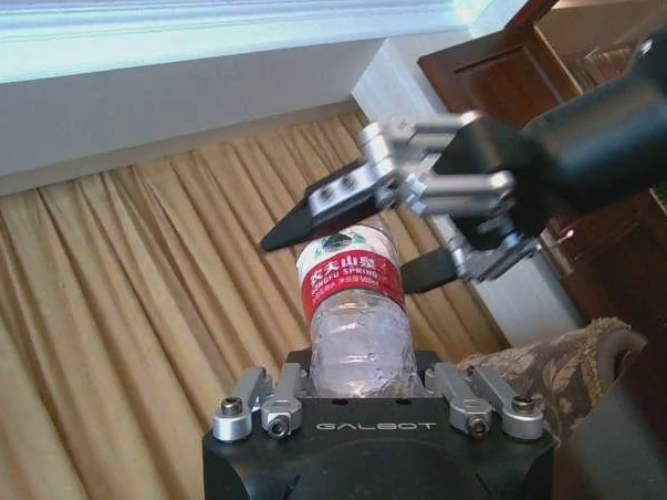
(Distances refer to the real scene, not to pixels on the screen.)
1. Determine the distance from the spot at pixel (16, 349) to the spot at pixel (560, 301).
About 2.39 m, straight-line.
2. Determine the distance from the spot at pixel (191, 205) to the spot at pixel (142, 206).
About 0.25 m, straight-line.
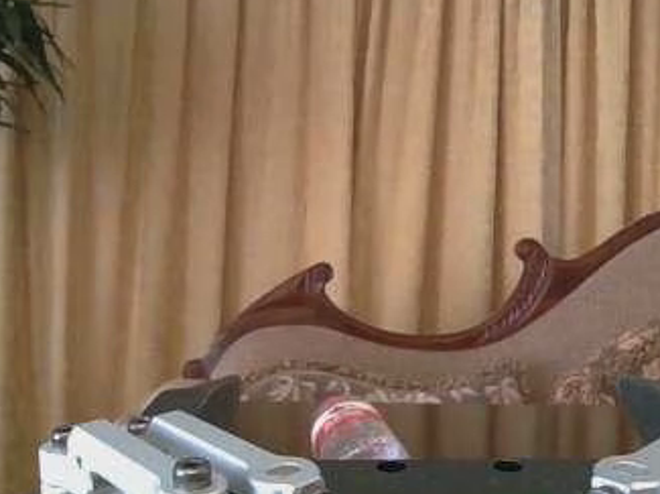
3. Determine the distance from the bottle near (352, 427) to the spot at pixel (453, 364).
About 1.46 m, straight-line.
4. Determine the distance from the spot at pixel (628, 303) to the spot at pixel (232, 269).
About 1.26 m, straight-line.
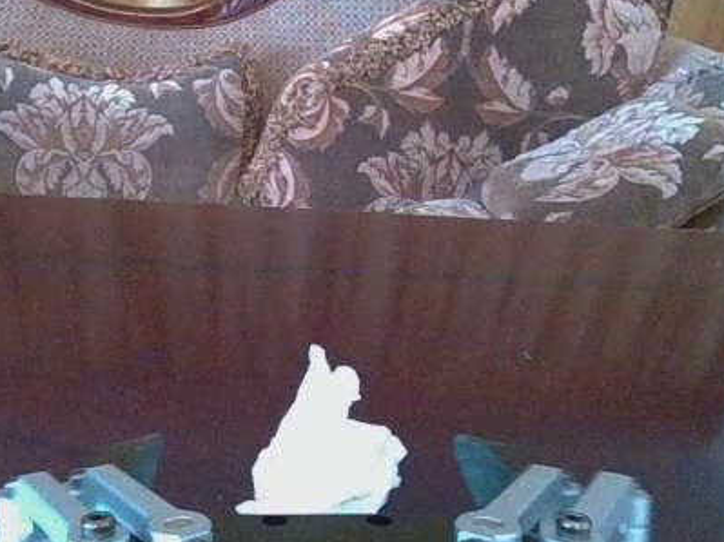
5. Determine the distance from the spot at pixel (374, 301) to the spot at pixel (387, 356).
About 0.04 m, straight-line.
6. Determine the distance from the spot at pixel (318, 98) to the spot at pixel (107, 247).
About 0.98 m, straight-line.
